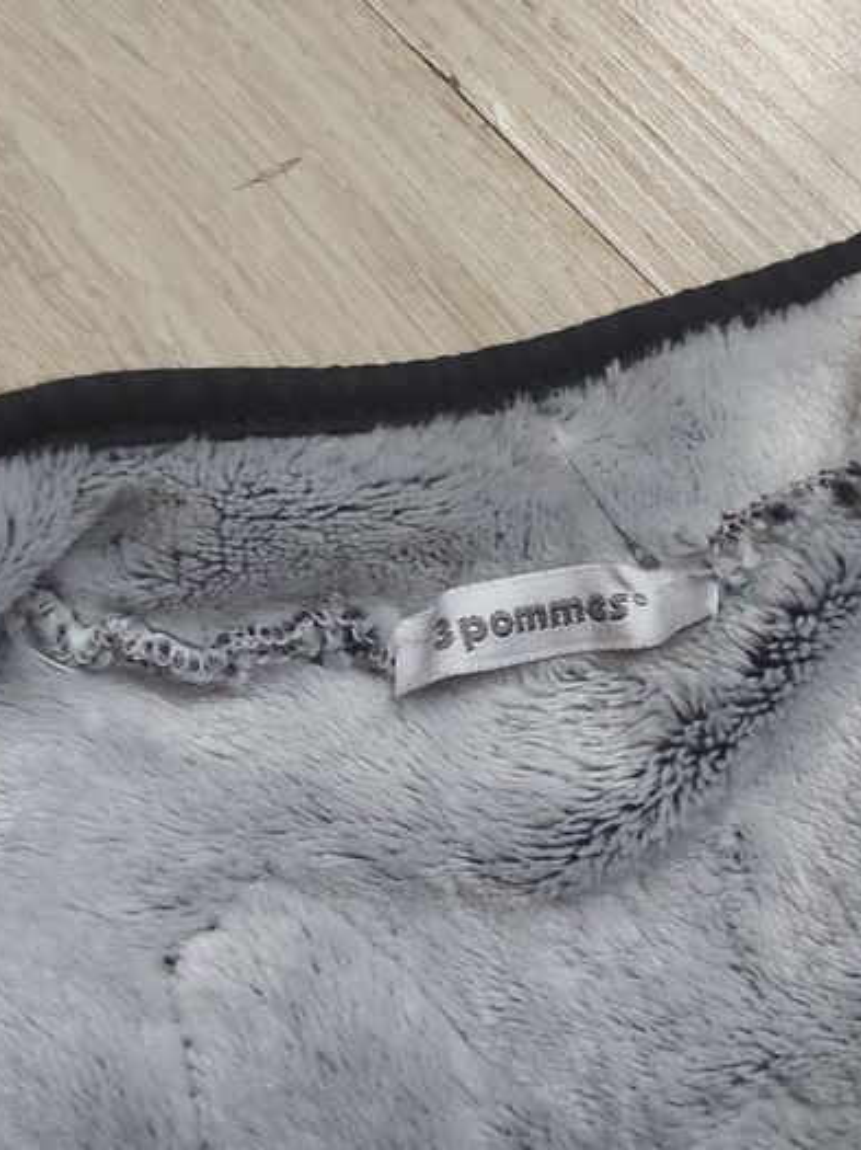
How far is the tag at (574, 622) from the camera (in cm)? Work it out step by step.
Endpoints: (387, 649), (720, 585)
Real span ≈ 6.2 cm
Span in the image = √((720 - 387)² + (649 - 585)²) = 339 px
Focal length ≈ 1240 px
Distance = focal length × real span / span in the image = 1240 × 6.2 / 339 = 22.7 cm
